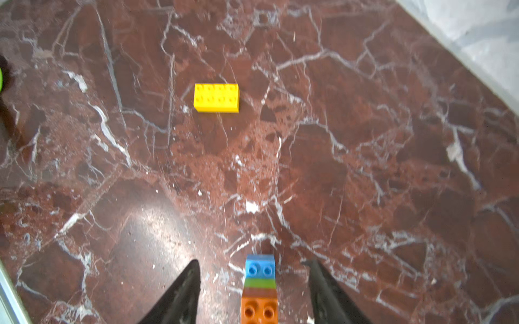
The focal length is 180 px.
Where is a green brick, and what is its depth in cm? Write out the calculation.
Pixel: (253, 282)
Edges: (245, 282), (275, 284)
Span in the image = √((275 − 245)² + (284 − 282)²) = 30 px
Actual span ≈ 3.1 cm
Depth = focal length × actual span / span in the image = 180 × 3.1 / 30 = 18.6 cm
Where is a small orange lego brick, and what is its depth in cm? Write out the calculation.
Pixel: (258, 298)
Edges: (241, 305), (277, 305)
Span in the image = 277 − 241 = 36 px
Actual span ≈ 3.1 cm
Depth = focal length × actual span / span in the image = 180 × 3.1 / 36 = 15.5 cm
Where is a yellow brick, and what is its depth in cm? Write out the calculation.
Pixel: (217, 98)
Edges: (193, 98), (239, 98)
Span in the image = 239 − 193 = 46 px
Actual span ≈ 6.5 cm
Depth = focal length × actual span / span in the image = 180 × 6.5 / 46 = 25.4 cm
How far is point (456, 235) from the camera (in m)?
0.244
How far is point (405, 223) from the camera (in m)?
0.249
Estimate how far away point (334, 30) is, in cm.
29.0
